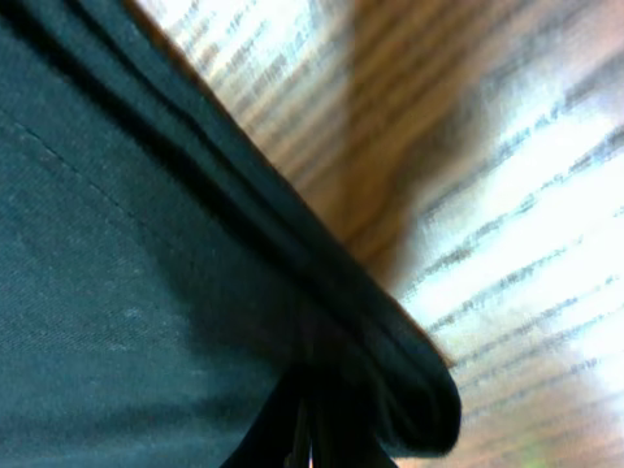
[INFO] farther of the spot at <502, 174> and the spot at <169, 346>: the spot at <169, 346>
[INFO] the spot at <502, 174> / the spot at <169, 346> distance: 79 millimetres
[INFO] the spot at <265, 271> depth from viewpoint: 84 millimetres
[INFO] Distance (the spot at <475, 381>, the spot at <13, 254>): 105 millimetres
